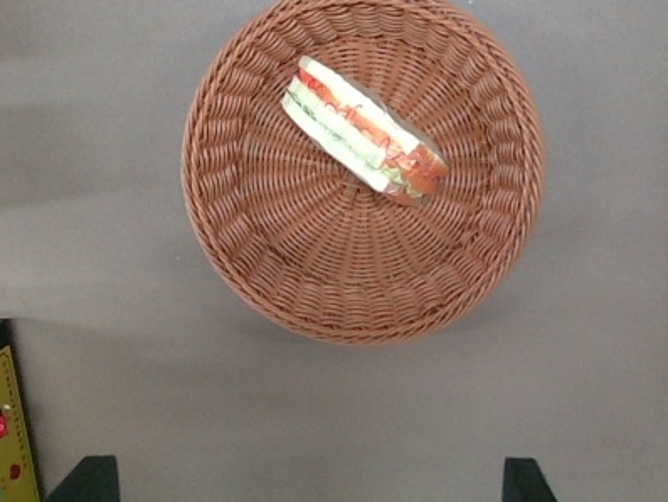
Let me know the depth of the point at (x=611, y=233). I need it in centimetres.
58.2 centimetres

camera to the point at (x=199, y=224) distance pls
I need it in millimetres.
551 millimetres

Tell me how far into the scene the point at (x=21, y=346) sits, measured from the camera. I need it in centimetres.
64.6 centimetres

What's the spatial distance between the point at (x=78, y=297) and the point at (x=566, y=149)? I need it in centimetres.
47.1 centimetres

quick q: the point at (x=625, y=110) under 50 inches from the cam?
yes

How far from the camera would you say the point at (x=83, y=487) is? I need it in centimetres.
13.2 centimetres

